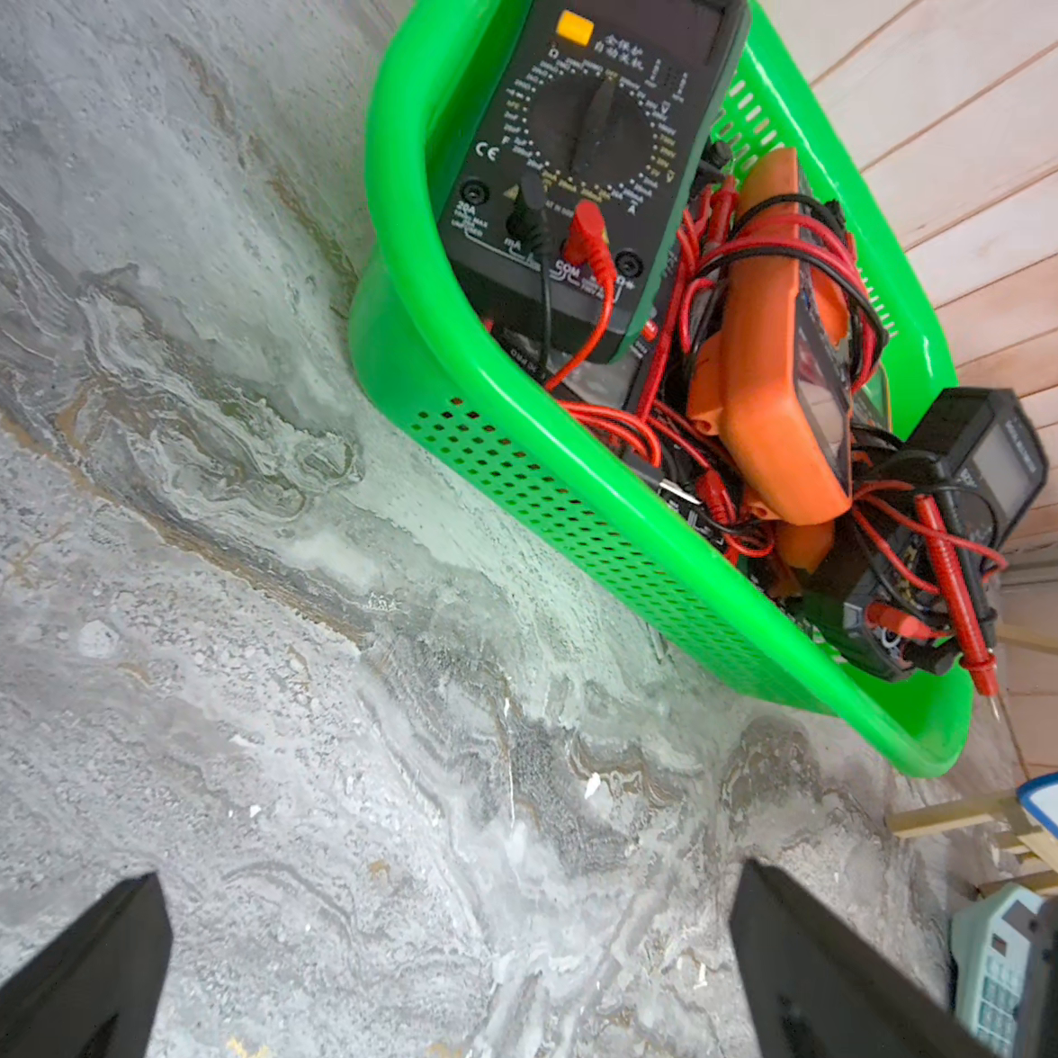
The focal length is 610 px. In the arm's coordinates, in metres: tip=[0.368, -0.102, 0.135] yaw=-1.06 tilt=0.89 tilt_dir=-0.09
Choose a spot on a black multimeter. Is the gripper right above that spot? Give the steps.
Black multimeter: at (600, 114)
Where the gripper would land: (231, 798)
Error right in the image ≈ 0.079 m
Error up in the image ≈ 0.208 m
Image right, in the arm's axes = (cos(yaw), sin(yaw)) = (cos(-1.06), sin(-1.06)) = (0.489, -0.872)
Image up, in the arm's axes = (-sin(yaw), cos(yaw)) = (0.872, 0.489)
Move = error right × image right + error up × image up = 0.079 × (0.489, -0.872) + 0.208 × (0.872, 0.489) = (0.220, 0.033) m
New position = tip + move = (0.368, -0.102) + (0.220, 0.033) = (0.588, -0.069) m
Distance to move = √(0.220² + 0.033²) = 0.222 m
Lined up (within 0.02 m)? 0.222 ≥ 0.02, so no
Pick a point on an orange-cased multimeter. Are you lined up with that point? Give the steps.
Orange-cased multimeter: at (767, 398)
Where the gripper would land: (231, 798)
Error right in the image ≈ 0.154 m
Error up in the image ≈ 0.129 m
Image right, in the arm's axes = (cos(yaw), sin(yaw)) = (cos(-1.06), sin(-1.06)) = (0.489, -0.872)
Image up, in the arm's axes = (-sin(yaw), cos(yaw)) = (0.872, 0.489)
Move = error right × image right + error up × image up = 0.154 × (0.489, -0.872) + 0.129 × (0.872, 0.489) = (0.188, -0.071) m
New position = tip + move = (0.368, -0.102) + (0.188, -0.071) = (0.556, -0.173) m
Distance to move = √(0.188² + (-0.071)²) = 0.201 m
Lined up (within 0.02 m)? 0.201 ≥ 0.02, so no
